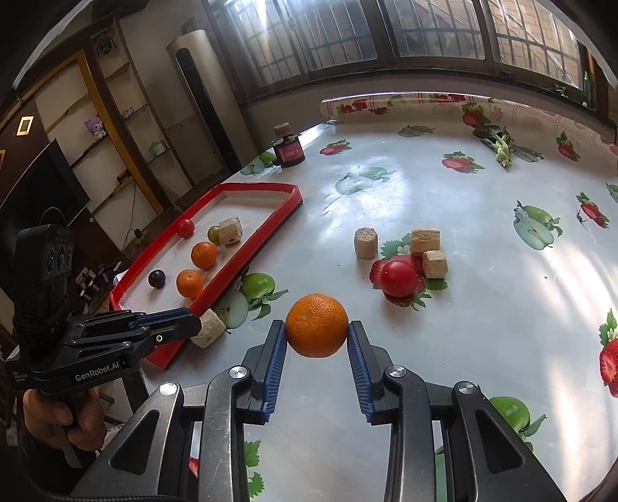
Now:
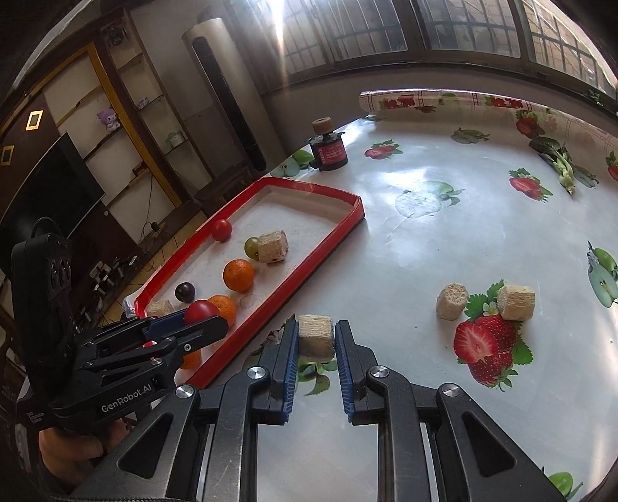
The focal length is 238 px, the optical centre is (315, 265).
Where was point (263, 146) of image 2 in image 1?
[241, 154]
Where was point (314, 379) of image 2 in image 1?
[259, 308]
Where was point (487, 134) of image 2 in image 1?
[433, 128]
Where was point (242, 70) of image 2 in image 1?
[222, 80]
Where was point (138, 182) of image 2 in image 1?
[122, 189]
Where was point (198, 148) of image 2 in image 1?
[179, 156]
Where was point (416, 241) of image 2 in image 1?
[347, 209]
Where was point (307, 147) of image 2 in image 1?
[271, 149]
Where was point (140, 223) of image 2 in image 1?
[123, 229]
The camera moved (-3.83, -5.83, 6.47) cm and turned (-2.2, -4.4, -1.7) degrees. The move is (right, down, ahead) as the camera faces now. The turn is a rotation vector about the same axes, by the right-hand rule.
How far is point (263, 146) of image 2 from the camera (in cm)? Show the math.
Match in image 1: (241, 154)
Lens distortion: too large to triangulate
Estimated depth ~ 178.8 cm
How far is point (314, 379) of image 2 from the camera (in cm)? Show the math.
Match in image 1: (259, 308)
Lens distortion: too large to triangulate
Estimated depth ~ 17.5 cm
